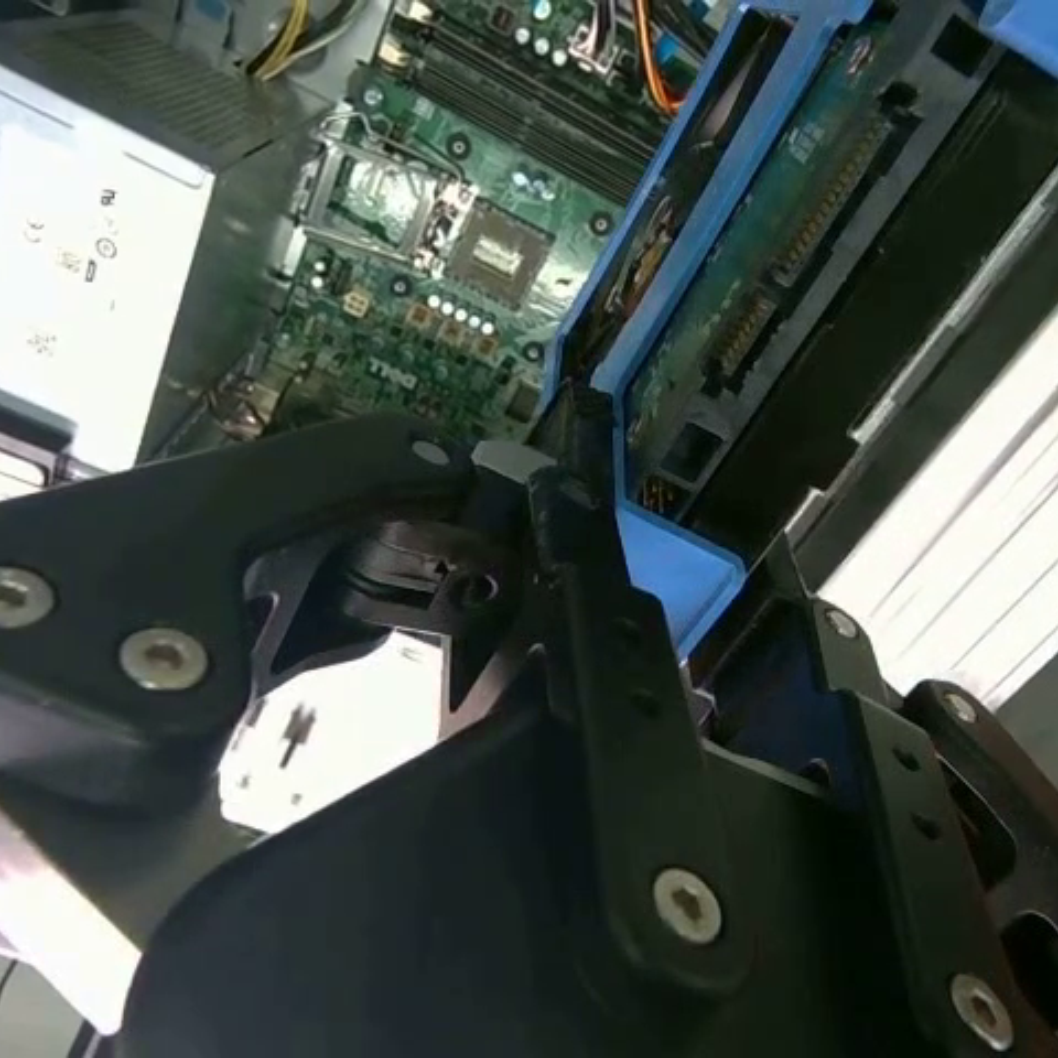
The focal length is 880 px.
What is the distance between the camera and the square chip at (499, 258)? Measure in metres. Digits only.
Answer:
0.433
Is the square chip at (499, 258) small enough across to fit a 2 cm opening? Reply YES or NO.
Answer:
NO
